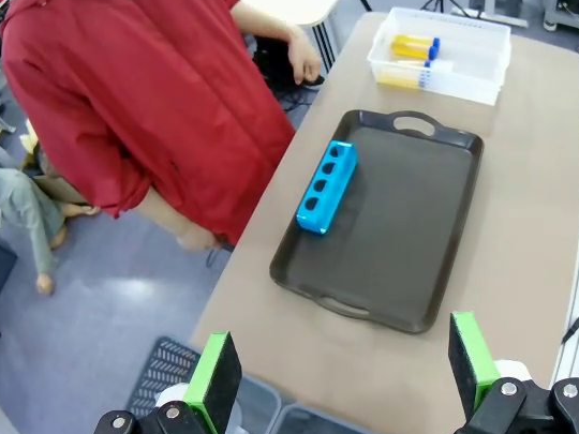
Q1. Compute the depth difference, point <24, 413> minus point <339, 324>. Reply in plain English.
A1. Subtracting the depth of point <339, 324> from that of point <24, 413> gives 1.11m.

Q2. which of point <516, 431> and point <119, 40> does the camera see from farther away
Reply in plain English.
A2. Measured from the camera, the farther of point <516, 431> and point <119, 40> is point <119, 40>.

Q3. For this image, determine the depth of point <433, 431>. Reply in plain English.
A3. Measured from the camera, point <433, 431> is 0.49m away.

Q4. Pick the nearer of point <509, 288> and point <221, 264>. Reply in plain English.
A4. When point <509, 288> and point <221, 264> are compared by distance to the camera, the closer is point <509, 288>.

